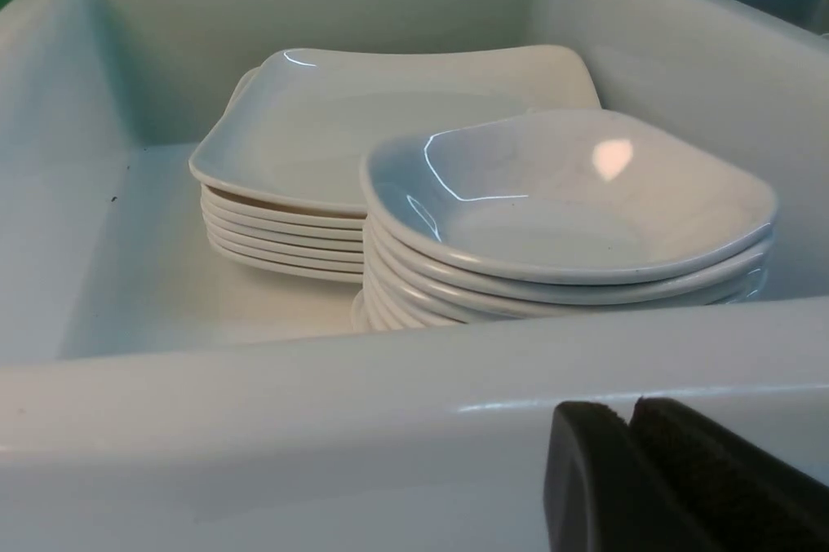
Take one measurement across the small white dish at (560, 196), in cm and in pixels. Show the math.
Actual size ≈ 12.7 cm
Opposite edges: (366, 197), (775, 197)
Apparent size = 775 - 366 = 409 px
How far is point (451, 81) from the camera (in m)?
0.537
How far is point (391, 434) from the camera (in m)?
0.140
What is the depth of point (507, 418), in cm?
14.1
